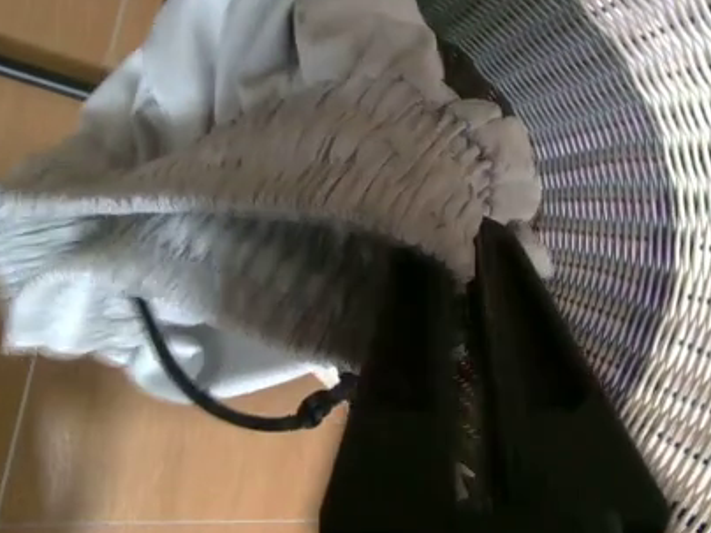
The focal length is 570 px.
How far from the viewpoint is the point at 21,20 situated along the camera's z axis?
511 mm

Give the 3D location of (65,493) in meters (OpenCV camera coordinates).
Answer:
(-0.290, 0.229, 0.609)

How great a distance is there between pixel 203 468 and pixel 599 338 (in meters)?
0.45

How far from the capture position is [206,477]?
66.7cm

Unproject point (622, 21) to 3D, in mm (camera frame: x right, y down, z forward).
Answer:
(196, -180, 397)

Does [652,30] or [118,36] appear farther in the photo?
[118,36]

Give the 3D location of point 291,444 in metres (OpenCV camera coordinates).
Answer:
(-0.075, 0.216, 0.707)

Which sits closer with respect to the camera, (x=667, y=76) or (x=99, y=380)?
(x=667, y=76)

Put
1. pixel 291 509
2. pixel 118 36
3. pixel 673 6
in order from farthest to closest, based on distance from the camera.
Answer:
pixel 291 509 > pixel 118 36 > pixel 673 6

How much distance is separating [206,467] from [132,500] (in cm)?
7.9

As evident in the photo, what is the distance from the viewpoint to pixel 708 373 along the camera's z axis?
1.420ft

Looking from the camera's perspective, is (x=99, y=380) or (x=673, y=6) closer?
(x=673, y=6)

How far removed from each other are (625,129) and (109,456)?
1.955 ft

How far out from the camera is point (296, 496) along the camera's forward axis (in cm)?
71.9

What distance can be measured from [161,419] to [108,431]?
0.05 meters

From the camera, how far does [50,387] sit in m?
0.58

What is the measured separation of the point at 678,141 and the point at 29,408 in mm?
634

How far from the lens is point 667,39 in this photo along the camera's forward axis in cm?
38.1

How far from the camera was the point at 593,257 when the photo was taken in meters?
0.54

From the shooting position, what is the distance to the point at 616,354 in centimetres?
50.8

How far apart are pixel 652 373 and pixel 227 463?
46.9 cm

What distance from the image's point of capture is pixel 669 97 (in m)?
0.41

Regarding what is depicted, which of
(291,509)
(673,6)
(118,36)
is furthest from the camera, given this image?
(291,509)
